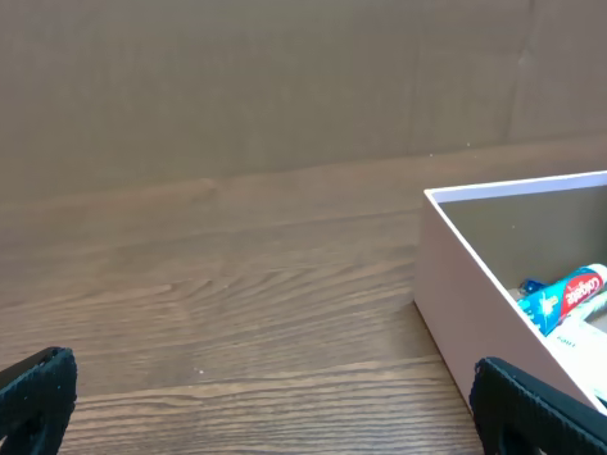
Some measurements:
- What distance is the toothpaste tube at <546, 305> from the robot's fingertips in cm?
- The separation between the fingertips and the toothpaste tube at <546, 305> measures 24.8cm.
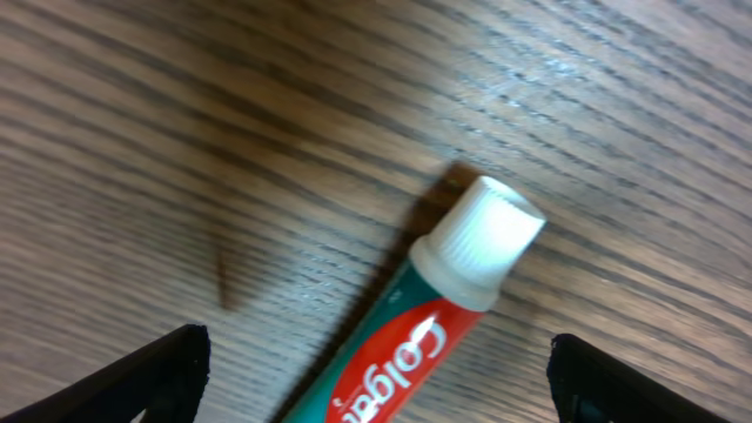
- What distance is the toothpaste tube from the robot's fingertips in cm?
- The separation between the fingertips and the toothpaste tube measures 2.7cm.
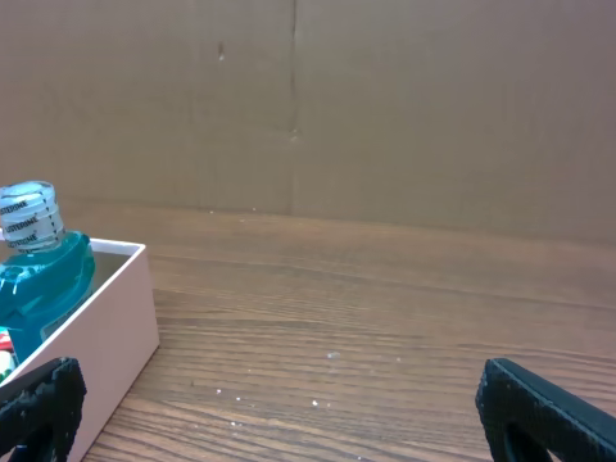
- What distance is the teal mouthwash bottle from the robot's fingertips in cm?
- The separation between the fingertips and the teal mouthwash bottle measures 20.1cm.
